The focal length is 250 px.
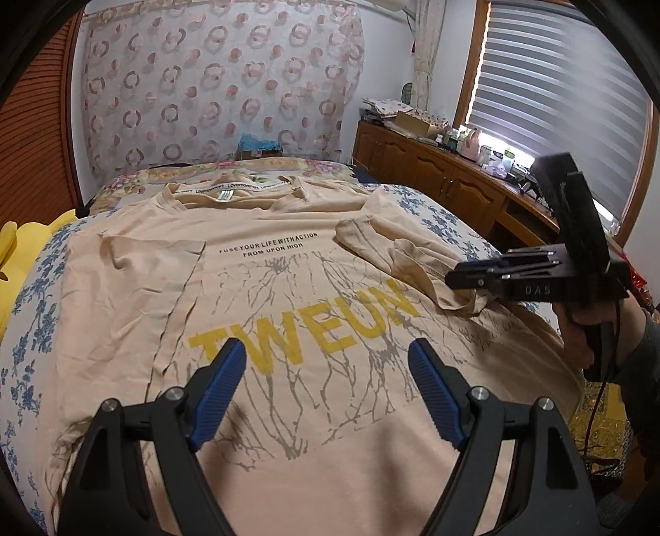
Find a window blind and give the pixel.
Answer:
(556, 83)

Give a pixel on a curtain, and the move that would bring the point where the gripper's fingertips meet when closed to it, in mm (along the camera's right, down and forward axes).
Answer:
(215, 83), offset (-809, -1407, 1178)

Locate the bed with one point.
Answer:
(24,330)

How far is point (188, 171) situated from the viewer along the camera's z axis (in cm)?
106.0

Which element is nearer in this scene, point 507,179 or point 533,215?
point 533,215

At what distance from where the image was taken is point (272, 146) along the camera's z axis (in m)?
1.72

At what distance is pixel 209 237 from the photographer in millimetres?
241

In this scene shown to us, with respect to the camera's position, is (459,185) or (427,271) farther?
(459,185)

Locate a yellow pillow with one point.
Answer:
(24,243)

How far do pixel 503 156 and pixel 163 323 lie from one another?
5.854ft

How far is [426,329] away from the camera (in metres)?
0.20

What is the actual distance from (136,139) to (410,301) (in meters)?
2.10

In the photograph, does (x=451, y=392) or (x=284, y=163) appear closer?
(x=451, y=392)

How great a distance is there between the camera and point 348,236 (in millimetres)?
276

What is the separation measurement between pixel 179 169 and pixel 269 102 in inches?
38.83

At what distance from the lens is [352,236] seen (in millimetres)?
277

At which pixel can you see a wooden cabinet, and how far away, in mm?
(433, 173), 1408 mm

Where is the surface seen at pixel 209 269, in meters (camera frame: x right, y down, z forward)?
(-0.105, -0.004, 0.209)

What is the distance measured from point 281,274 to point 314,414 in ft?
0.41

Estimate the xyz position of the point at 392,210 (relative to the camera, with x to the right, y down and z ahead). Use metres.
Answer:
(0.091, -0.088, 0.342)

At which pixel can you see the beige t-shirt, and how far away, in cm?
(288, 288), 20.8 cm

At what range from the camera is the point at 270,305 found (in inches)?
7.54

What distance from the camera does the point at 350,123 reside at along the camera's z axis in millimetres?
1941
